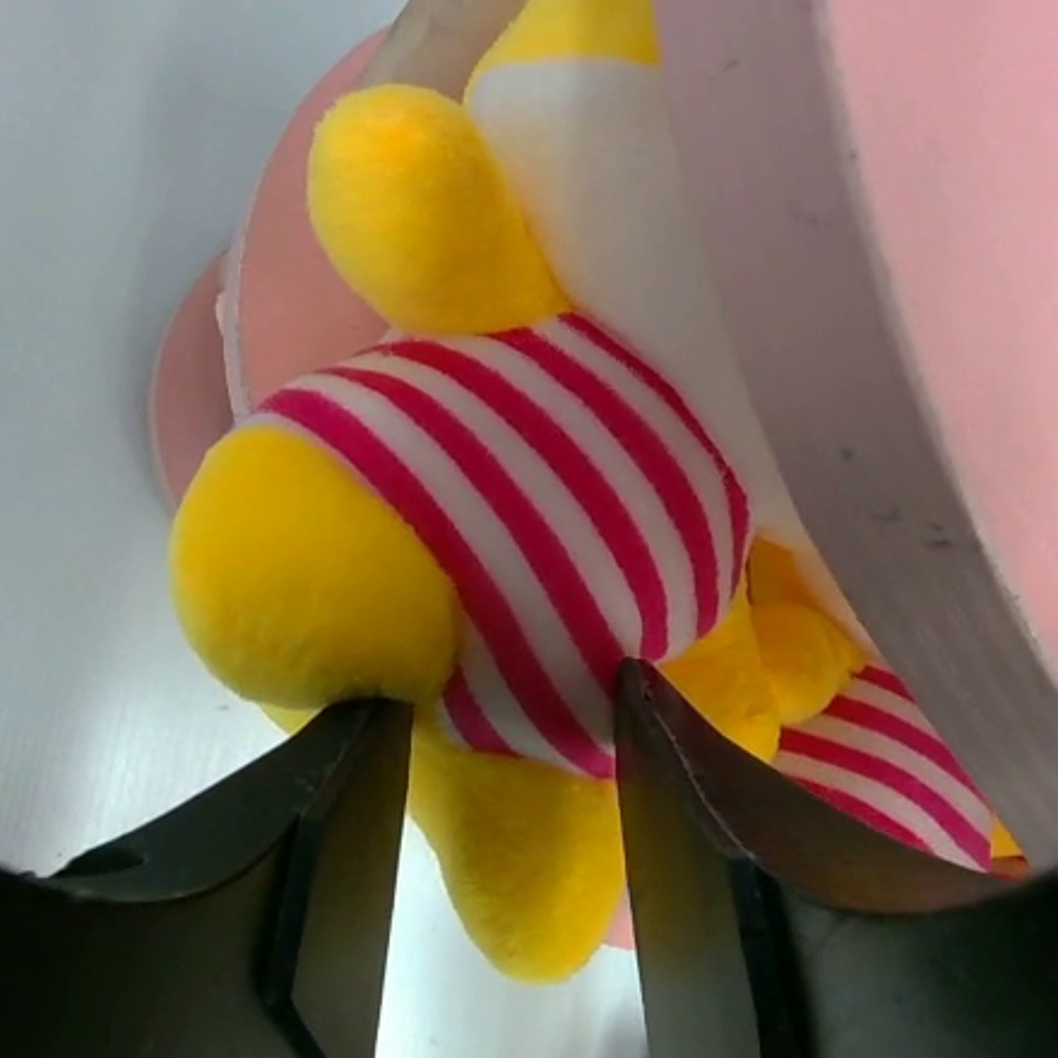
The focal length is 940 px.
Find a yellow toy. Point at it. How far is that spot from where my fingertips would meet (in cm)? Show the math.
Where the fingertips would meet: pixel (508, 685), depth: about 14.9 cm
Yellow toy: pixel (503, 503), depth: about 12.9 cm
Forward = object depth - fingertip depth = 12.9 - 14.9 = -2.0 cm
Right of the fingertips: about -0.1 cm
Down from the fingertips: about -2.7 cm
Total distance = sqrt(forward^2 + right^2 + down^2) = sqrt((-2.0)^2 + (-0.1)^2 + (-2.7)^2) = 3.4 cm
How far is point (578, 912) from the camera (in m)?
0.152
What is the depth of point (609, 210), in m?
0.130
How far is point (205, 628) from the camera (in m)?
0.129
